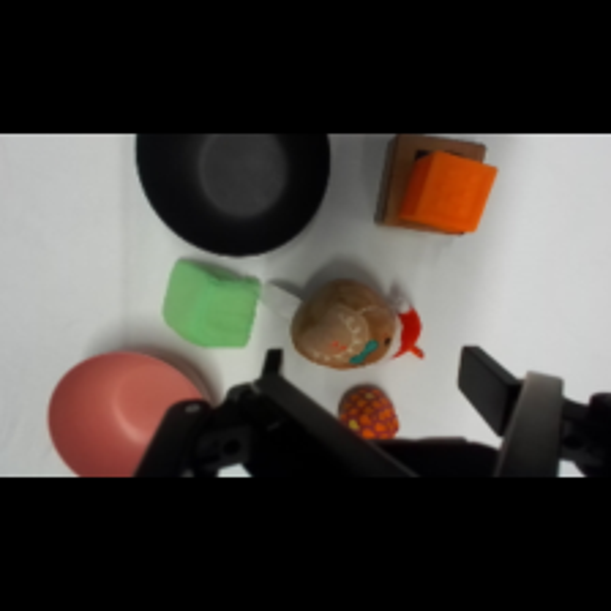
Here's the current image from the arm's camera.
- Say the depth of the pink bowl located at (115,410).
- Its depth is about 40.8 centimeters.
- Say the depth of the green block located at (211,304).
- Its depth is about 34.3 centimeters.
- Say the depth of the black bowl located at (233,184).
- Its depth is about 35.8 centimeters.
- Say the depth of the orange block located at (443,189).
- Its depth is about 28.3 centimeters.
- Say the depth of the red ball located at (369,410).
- Its depth is about 37.0 centimeters.
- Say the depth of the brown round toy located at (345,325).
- Its depth is about 31.3 centimeters.
